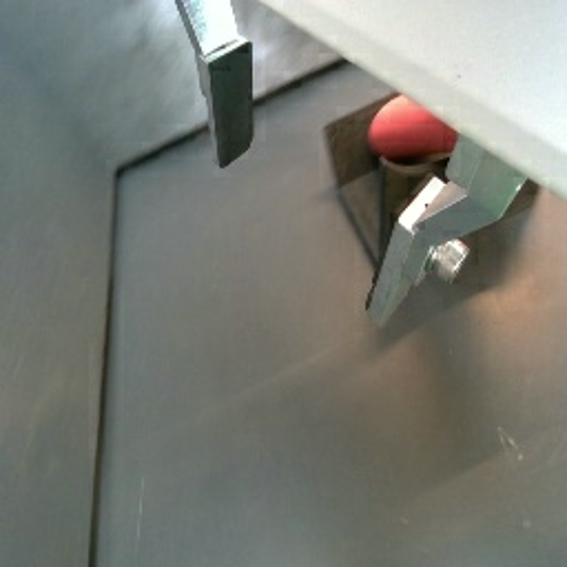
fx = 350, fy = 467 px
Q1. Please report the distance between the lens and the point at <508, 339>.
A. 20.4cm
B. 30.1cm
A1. A. 20.4cm

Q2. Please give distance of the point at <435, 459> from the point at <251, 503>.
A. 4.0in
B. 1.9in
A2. A. 4.0in

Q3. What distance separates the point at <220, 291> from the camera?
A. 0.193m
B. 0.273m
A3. B. 0.273m

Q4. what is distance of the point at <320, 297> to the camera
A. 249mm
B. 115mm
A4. A. 249mm

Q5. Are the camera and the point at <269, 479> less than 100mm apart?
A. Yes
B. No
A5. B. No

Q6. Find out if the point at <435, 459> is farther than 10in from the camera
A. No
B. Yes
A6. A. No

